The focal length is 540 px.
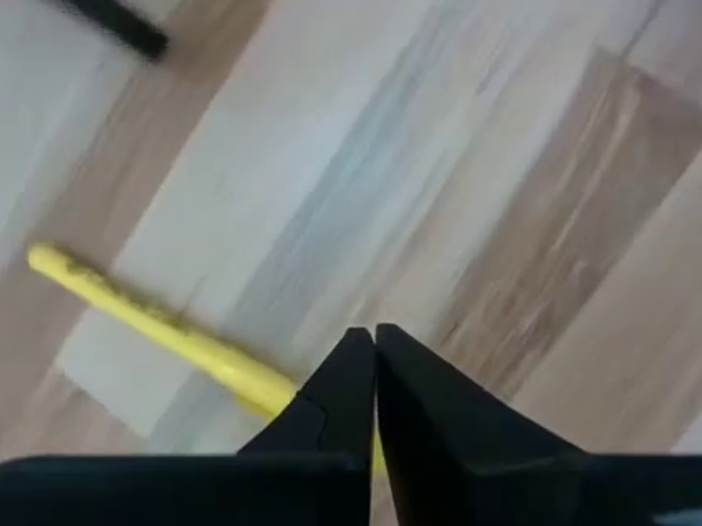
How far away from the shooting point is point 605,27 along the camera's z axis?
16.4 centimetres

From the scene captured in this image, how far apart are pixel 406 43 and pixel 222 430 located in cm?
14.3

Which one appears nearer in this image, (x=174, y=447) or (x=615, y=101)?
(x=615, y=101)

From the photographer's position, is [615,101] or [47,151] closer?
[615,101]

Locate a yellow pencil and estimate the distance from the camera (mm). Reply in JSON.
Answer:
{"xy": [159, 329], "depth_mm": 184}

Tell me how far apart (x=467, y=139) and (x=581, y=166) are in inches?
1.39

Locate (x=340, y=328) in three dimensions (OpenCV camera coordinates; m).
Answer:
(-0.004, 0.022, 0.178)

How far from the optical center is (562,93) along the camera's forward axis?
0.167 meters

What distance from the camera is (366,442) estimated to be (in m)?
0.063

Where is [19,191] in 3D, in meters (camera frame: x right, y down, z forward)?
(-0.122, -0.027, 0.189)

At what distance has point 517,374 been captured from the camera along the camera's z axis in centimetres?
17.1

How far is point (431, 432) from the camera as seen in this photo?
6.8 centimetres

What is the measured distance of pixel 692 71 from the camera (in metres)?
0.162

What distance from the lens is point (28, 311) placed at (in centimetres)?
19.1

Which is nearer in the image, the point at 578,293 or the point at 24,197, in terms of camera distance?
the point at 578,293

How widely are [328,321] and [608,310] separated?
87 millimetres

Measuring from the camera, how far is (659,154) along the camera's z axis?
0.164 metres

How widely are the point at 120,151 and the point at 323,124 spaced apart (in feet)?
0.240
